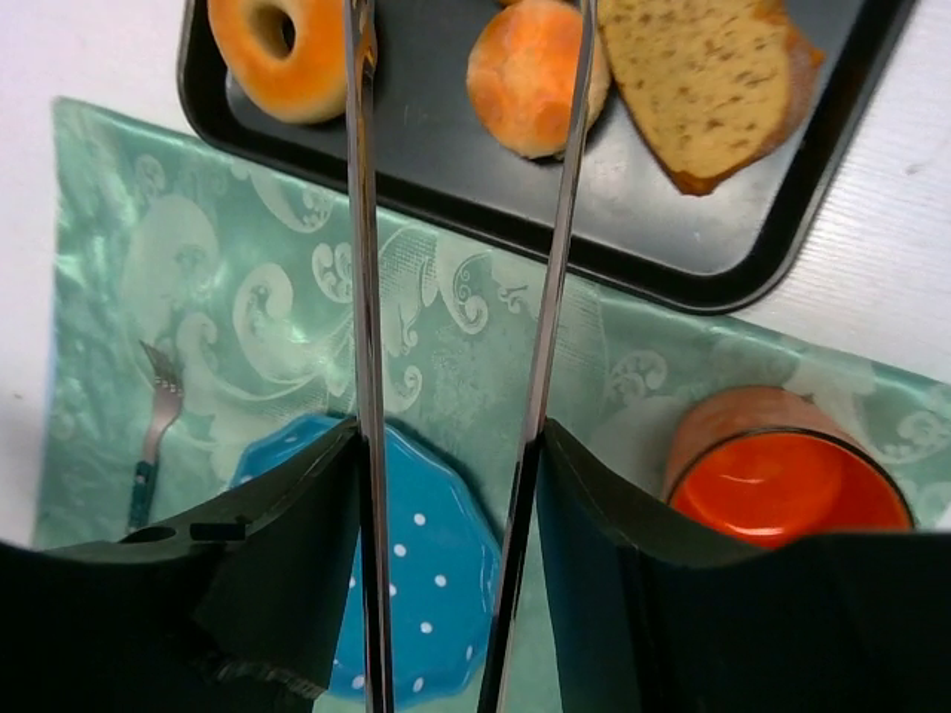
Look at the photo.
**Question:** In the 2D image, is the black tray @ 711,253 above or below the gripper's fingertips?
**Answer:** above

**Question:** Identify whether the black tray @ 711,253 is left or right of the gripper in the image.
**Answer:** right

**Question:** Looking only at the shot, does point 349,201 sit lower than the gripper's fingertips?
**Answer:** no

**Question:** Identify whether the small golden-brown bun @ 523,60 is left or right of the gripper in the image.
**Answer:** right

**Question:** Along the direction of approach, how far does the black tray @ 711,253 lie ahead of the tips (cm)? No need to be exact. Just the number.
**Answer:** 14

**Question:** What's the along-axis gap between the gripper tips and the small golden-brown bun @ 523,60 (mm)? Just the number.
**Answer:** 185

